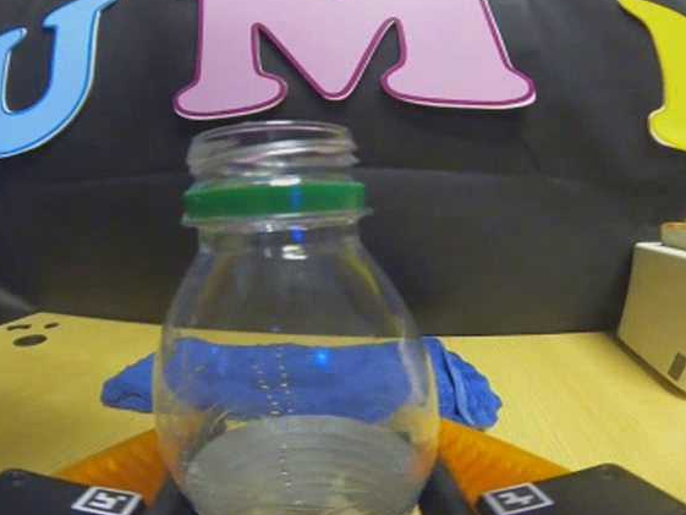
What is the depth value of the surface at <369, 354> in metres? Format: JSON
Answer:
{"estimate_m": 0.082}
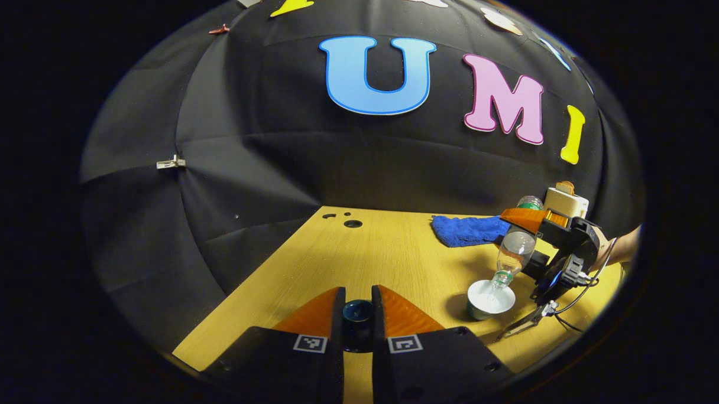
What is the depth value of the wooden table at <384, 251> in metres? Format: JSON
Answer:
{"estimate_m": 0.417}
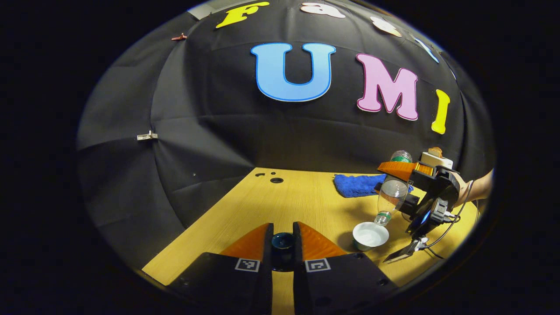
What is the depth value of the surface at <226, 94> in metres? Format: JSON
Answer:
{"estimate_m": 0.505}
